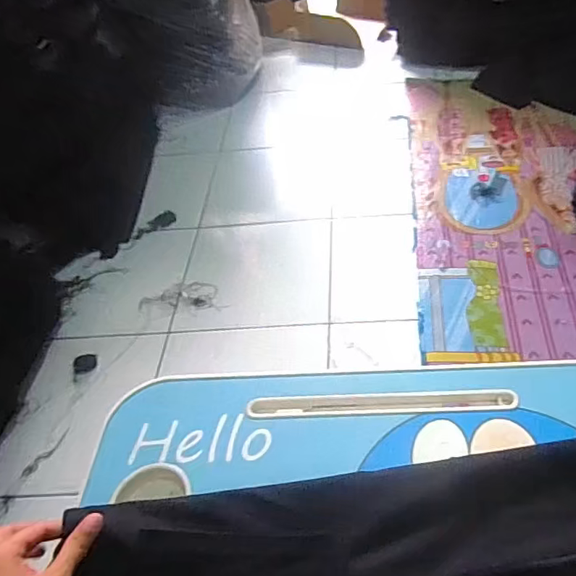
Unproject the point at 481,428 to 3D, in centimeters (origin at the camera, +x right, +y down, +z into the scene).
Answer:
(19.6, 14.2, 45.8)

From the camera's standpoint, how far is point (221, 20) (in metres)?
1.415

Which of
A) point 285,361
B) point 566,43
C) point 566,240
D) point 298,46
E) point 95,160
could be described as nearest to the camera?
point 285,361

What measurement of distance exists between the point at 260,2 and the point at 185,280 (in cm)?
119.2

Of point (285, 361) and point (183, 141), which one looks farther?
point (183, 141)

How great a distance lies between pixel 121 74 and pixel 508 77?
102.0 cm

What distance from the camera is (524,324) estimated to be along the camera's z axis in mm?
818

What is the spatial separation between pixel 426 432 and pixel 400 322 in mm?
423

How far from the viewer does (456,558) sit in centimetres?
37.9

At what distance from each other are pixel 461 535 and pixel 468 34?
1438 mm

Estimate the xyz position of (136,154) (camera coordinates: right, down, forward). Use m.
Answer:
(-0.343, -0.306, 1.261)

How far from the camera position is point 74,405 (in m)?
0.871

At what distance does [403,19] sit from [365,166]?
577 millimetres

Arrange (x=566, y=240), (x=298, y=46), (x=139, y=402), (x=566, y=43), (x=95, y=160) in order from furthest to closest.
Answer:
(x=298, y=46) > (x=566, y=43) > (x=95, y=160) > (x=566, y=240) > (x=139, y=402)

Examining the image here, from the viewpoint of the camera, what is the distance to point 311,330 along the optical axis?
88.8 cm

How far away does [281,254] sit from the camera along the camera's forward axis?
107.1 centimetres

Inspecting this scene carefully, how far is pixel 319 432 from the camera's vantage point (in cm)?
49.7

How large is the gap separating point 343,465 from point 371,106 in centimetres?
122.3

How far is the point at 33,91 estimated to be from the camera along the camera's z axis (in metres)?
1.006

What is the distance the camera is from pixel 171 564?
406 millimetres

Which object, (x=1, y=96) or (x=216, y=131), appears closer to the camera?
(x=1, y=96)

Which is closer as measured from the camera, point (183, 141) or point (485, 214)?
point (485, 214)

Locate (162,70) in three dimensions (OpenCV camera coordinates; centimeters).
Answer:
(-32.4, -58.2, 146.6)
